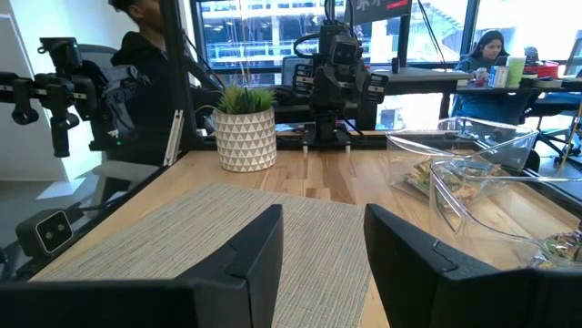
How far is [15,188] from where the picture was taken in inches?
98.55

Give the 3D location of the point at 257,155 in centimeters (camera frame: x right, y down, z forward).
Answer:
(-8.4, -2.2, 63.0)

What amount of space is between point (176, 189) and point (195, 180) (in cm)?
4.5

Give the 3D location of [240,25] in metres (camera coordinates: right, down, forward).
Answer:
(-0.669, -1.651, 3.475)

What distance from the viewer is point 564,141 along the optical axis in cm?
293.3

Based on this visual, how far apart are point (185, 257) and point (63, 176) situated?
114.69 inches

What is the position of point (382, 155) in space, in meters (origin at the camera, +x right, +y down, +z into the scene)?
(0.207, -0.026, 0.717)

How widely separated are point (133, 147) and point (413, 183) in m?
0.720

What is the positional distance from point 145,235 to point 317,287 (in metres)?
0.264

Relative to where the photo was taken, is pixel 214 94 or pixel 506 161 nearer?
pixel 506 161

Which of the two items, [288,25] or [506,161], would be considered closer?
[506,161]

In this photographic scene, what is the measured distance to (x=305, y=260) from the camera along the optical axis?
1.211 feet

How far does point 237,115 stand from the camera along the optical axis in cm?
59.2

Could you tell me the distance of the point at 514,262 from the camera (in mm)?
354

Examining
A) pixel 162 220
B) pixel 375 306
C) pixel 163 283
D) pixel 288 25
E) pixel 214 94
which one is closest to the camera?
pixel 163 283

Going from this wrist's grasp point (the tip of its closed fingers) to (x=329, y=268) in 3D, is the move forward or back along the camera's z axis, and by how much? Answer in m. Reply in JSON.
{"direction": "forward", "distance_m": 0.245}

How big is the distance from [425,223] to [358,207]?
103mm

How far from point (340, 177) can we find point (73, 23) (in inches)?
121.52

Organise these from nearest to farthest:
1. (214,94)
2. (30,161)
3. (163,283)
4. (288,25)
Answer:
1. (163,283)
2. (214,94)
3. (30,161)
4. (288,25)

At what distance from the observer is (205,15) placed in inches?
136.99

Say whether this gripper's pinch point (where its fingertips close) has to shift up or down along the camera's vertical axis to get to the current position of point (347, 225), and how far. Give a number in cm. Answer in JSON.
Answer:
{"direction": "down", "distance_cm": 7.0}

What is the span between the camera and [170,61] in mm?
698

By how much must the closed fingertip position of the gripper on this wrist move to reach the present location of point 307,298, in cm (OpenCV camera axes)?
(0.1, 12.1, 20.3)

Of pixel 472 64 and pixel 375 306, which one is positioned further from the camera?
pixel 472 64

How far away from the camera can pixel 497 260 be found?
1.176ft

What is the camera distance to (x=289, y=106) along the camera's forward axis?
0.954m

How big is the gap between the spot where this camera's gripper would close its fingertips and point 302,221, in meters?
0.349
